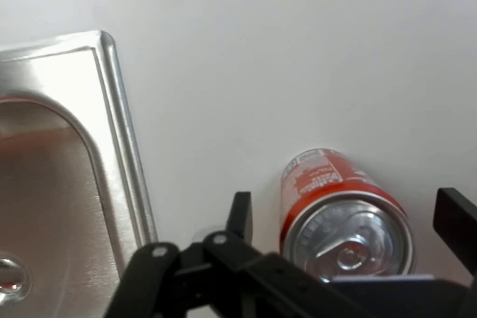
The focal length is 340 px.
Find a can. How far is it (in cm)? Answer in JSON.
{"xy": [345, 230], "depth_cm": 13.9}
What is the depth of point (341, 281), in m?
0.098
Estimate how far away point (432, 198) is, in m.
0.243
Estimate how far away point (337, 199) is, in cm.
14.0
